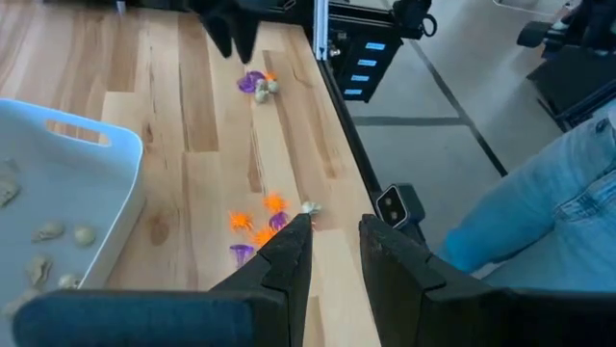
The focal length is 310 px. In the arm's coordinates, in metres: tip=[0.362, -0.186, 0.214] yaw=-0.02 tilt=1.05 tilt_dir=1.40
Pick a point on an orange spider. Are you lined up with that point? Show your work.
Orange spider: at (274, 202)
Going straight down, the gripper lands: below the picture
Offset right in the picture ≈ 0.001 m
Offset up in the picture ≈ 0.153 m
Picture right, in the arm's axes = (cos(yaw), sin(yaw)) = (cos(-0.02), sin(-0.02)) = (1.000, -0.020)
Picture up, in the arm's axes = (-sin(yaw), cos(yaw)) = (0.020, 1.000)
Move = offset right × picture right + offset up × picture up = 0.001 × (1.000, -0.020) + 0.153 × (0.020, 1.000) = (0.004, 0.153) m
New position = tip + move = (0.362, -0.186) + (0.004, 0.153) = (0.366, -0.033) m
Length of the move = √(0.004² + 0.153²) = 0.153 m
Lined up (within 0.02 m)? 0.153 ≥ 0.02, so no
